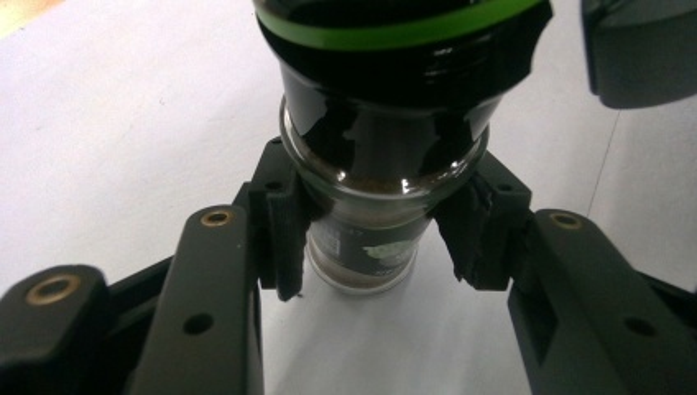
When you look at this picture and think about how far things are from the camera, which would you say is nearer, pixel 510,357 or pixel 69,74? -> Pixel 510,357
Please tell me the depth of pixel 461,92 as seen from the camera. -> 4.2 cm
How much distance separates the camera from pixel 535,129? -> 17.1 cm
